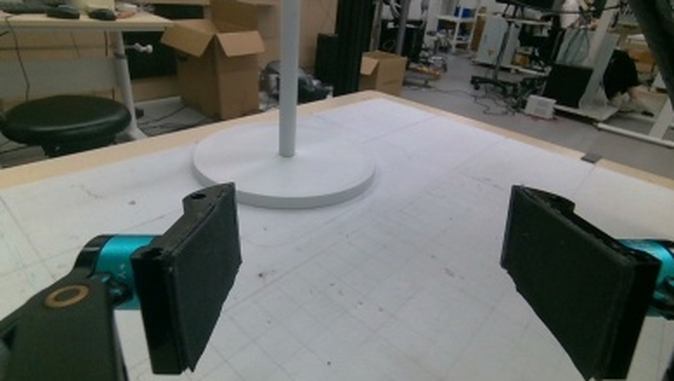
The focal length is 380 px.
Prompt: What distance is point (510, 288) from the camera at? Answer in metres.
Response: 0.289

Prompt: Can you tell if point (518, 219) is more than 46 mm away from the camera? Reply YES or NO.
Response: YES

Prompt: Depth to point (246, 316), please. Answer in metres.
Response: 0.242

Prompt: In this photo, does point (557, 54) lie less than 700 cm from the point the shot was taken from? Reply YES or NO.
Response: YES

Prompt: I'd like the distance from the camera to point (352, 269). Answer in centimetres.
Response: 29.1

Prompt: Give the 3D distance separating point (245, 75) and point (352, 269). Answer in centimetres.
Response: 218.4

